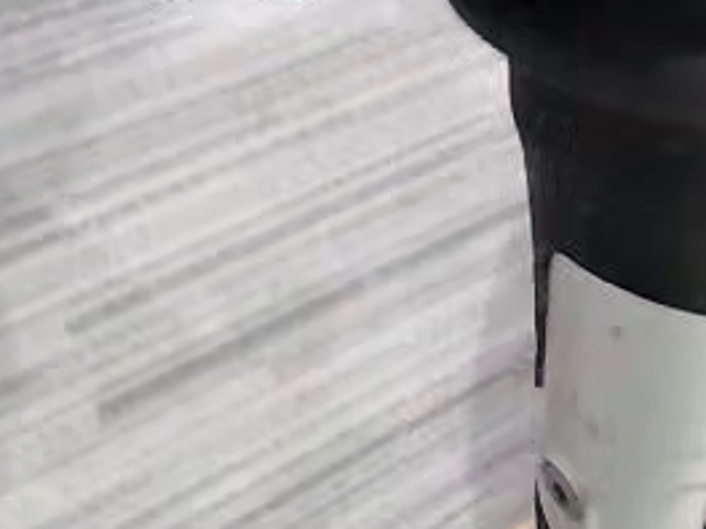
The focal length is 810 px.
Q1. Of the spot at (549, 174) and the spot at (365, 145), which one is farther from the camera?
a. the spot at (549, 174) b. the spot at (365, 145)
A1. b.

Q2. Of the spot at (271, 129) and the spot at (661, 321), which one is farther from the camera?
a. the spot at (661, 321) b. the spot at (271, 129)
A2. b.

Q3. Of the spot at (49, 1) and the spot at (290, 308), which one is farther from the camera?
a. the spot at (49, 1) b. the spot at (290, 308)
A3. b.

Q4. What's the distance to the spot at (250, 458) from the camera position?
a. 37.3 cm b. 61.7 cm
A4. b.

